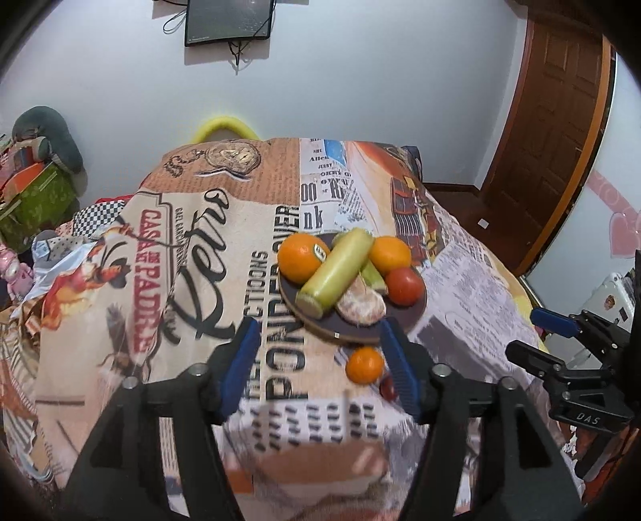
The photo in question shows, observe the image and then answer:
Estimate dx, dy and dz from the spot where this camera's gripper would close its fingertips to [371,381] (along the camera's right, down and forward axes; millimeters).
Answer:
(49, 85, 85)

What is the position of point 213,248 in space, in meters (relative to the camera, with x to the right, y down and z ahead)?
(-0.154, -0.014, 0.328)

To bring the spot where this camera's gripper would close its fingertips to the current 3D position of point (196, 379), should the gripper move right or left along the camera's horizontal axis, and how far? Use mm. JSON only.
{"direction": "left", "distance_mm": 40}

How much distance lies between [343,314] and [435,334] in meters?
0.125

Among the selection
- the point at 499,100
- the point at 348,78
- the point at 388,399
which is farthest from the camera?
the point at 499,100

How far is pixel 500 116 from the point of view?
4.628 ft

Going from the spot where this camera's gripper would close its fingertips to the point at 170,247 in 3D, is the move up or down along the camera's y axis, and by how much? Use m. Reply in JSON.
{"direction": "up", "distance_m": 0.052}

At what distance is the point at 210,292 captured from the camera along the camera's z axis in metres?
0.283

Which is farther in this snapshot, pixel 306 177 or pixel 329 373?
pixel 306 177

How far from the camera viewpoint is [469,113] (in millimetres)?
1381

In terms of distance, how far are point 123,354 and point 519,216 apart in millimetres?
2324

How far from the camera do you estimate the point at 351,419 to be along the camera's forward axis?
7.76 inches

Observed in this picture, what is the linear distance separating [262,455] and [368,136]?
1550 mm

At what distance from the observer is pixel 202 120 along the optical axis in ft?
3.282

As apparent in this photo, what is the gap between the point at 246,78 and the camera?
92.4 centimetres

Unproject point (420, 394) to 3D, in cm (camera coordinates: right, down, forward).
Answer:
(3.0, 4.2, 6.3)

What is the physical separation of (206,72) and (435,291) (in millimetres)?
1276

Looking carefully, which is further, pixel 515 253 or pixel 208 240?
pixel 515 253

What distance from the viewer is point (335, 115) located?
1210mm

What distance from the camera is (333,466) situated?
158 mm

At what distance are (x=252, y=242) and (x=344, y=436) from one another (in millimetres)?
288

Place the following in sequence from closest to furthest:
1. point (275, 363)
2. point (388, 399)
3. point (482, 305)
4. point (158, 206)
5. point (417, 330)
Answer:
point (388, 399) → point (275, 363) → point (417, 330) → point (482, 305) → point (158, 206)

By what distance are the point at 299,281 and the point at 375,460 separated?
0.696ft

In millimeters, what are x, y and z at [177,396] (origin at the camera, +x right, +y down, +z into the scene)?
(-42, 41, 55)

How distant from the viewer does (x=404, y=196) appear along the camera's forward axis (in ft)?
1.592

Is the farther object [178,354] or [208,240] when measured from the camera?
[208,240]

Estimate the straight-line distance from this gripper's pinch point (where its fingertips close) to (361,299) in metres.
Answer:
0.142
